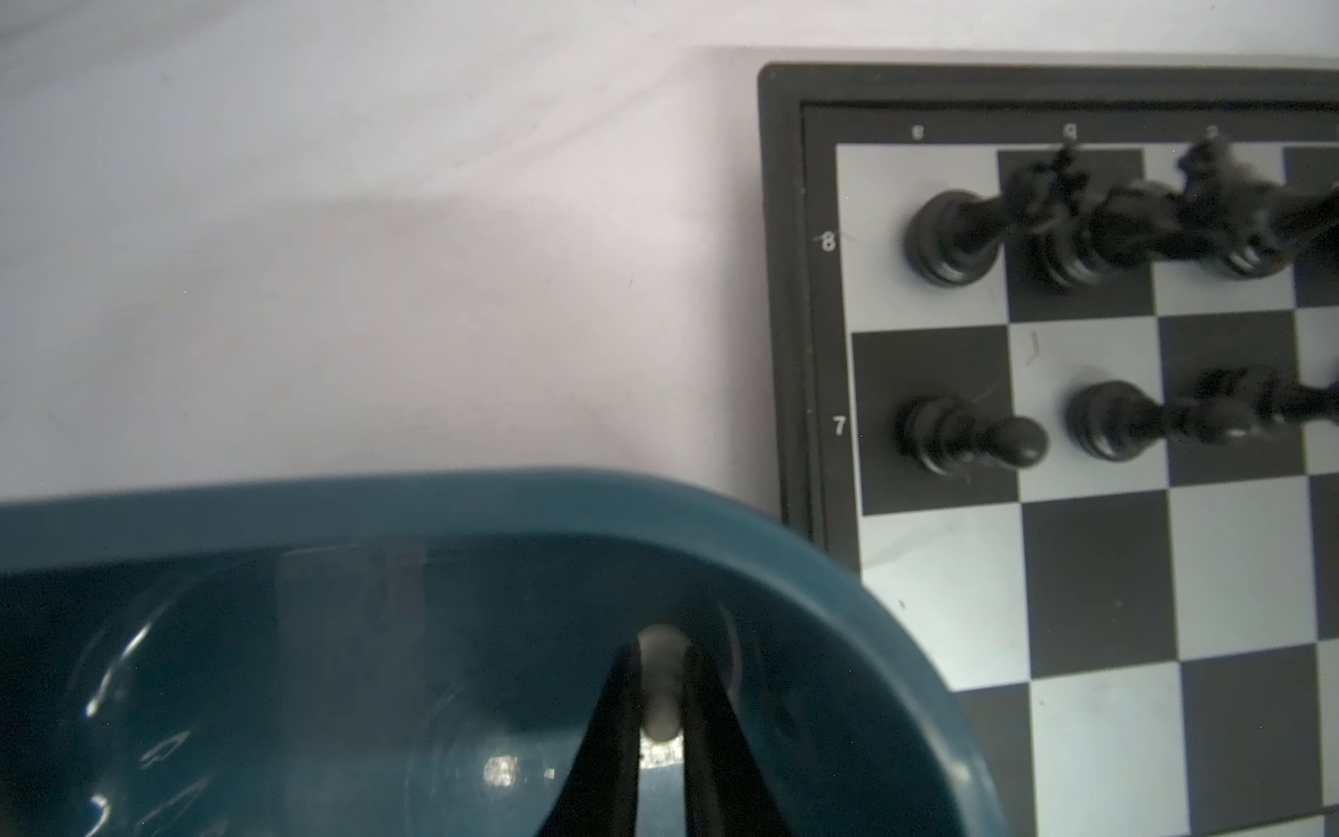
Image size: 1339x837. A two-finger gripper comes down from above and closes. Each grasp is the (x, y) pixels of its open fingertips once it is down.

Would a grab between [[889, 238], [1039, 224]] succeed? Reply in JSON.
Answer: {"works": true}

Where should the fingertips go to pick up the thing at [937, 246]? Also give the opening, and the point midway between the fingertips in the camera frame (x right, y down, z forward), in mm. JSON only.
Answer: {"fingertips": [[907, 312], [1022, 157]], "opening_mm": 38, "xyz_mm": [59, -32, 92]}

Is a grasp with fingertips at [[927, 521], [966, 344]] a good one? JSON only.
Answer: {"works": true}

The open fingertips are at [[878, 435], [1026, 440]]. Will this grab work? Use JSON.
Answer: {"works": true}

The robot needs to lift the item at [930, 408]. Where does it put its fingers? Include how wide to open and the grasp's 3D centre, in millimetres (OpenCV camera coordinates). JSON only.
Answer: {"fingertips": [[834, 419], [1064, 450]], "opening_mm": 49, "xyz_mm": [57, 5, 92]}

